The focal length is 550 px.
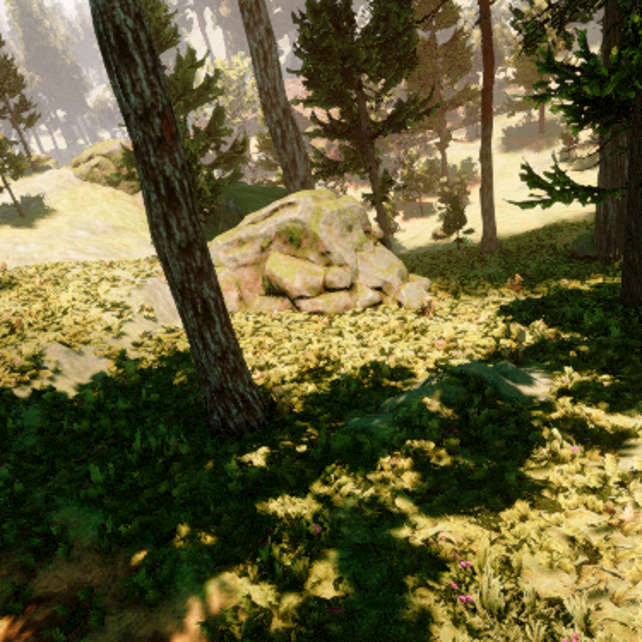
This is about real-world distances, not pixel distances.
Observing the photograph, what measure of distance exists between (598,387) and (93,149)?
170 ft

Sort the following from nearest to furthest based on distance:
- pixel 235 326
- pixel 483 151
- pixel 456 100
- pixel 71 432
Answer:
pixel 71 432, pixel 235 326, pixel 483 151, pixel 456 100

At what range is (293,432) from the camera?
900 centimetres

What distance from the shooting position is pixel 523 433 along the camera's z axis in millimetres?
8230

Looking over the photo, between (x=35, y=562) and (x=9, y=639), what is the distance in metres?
1.23

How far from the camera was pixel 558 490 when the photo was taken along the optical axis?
6.81m

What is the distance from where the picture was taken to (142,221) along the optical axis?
1960 inches

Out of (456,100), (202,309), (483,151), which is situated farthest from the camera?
(456,100)

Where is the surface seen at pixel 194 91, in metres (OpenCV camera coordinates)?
(-8.01, -13.95, 34.38)

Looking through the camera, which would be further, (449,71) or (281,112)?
(449,71)

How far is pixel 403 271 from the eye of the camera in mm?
20450

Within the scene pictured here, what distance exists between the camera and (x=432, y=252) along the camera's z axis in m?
38.9

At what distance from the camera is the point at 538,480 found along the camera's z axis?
7.11 meters

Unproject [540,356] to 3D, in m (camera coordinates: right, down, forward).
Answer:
(4.60, 0.85, 12.61)

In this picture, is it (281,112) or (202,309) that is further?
(281,112)

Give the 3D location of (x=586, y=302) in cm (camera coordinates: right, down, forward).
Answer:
(698, -40, 1612)

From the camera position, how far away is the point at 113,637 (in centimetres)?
508

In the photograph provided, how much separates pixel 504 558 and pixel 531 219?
41.3 metres

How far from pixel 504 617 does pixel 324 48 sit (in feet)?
108

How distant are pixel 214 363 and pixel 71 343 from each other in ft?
23.1

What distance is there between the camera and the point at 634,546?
5.64 meters

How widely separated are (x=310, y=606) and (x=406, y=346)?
8.94 m

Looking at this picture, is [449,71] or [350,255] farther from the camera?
[449,71]
